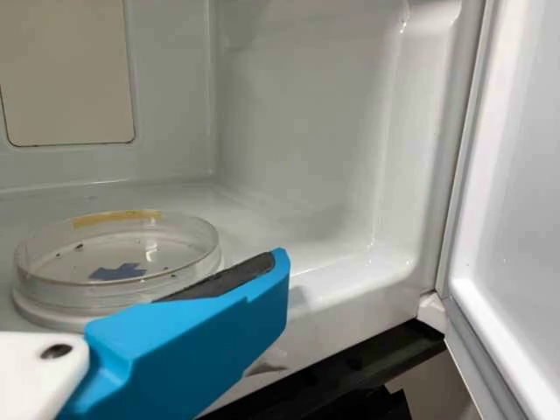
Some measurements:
> How far are the petri dish at pixel column 118, row 262 and the white chamber at pixel column 307, row 113 from each other in inches? Number only.
5.7
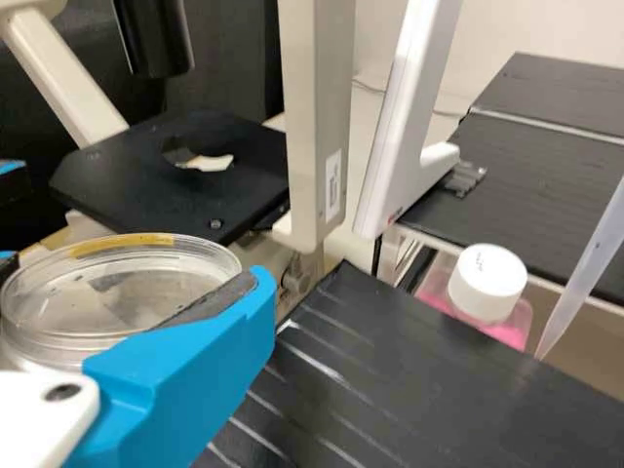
> How far are the point at column 408, row 32 and the point at column 197, row 99 from each other in inches? Number only.
25.2
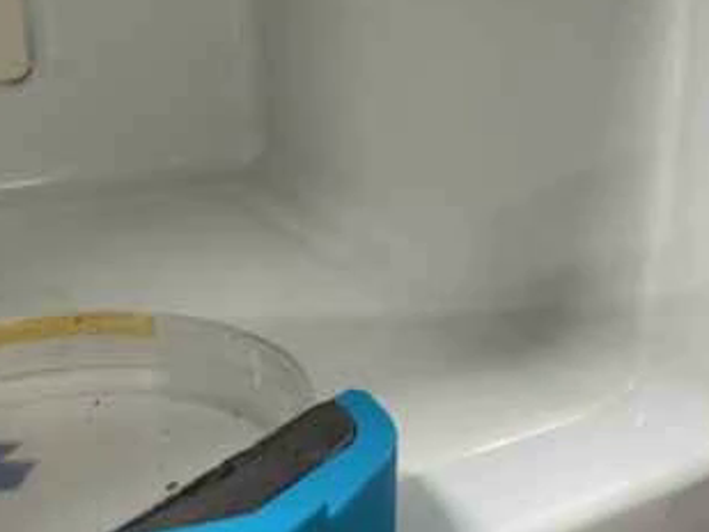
> How far are the point at column 544, row 120 and the point at column 375, row 35 from each other in inches? Number only.
2.9
